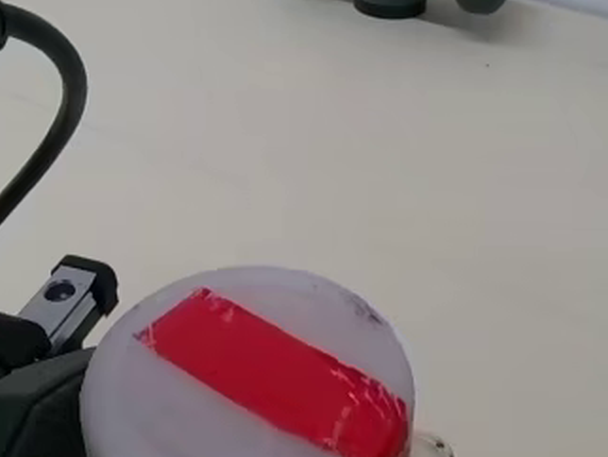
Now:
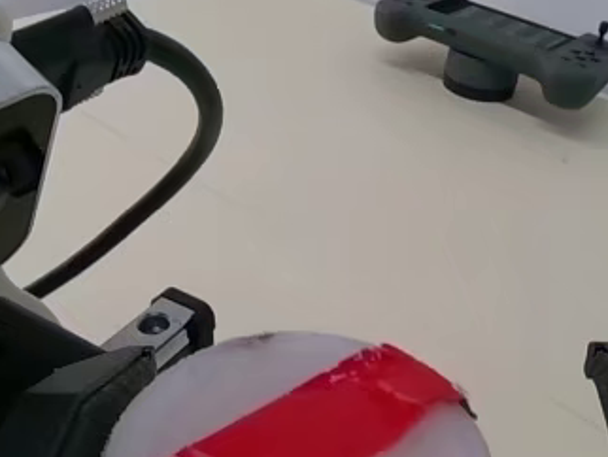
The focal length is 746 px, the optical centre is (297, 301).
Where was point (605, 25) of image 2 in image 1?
out of view
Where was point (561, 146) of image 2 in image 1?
[480, 52]
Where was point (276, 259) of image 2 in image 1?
[216, 203]
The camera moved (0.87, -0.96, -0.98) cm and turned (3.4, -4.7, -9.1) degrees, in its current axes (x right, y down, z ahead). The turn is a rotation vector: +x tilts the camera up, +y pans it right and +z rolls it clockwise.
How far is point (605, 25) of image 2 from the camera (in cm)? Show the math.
Match in image 1: out of view, so can't triangulate
Depth by eye ≈ 57.7 cm
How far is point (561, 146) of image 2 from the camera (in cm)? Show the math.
Match in image 1: (480, 52)
Lens distortion: small
With the camera's turn undone = (480, 52) rotated by (-3.4, 4.7, 9.1) degrees = (577, 131)
Disparity in x = 577 - 561 = 16 px
Pixels from centre = 577 - 297 = 280 px
Depth = (focal length · move right - pixels from centre · move ahead) / disparity = (746 · 0.87 - 280 · (-0.98)) / 16 = (649.02 - (-274.4)) / 16 = 923.42 / 16 = 57.7 cm
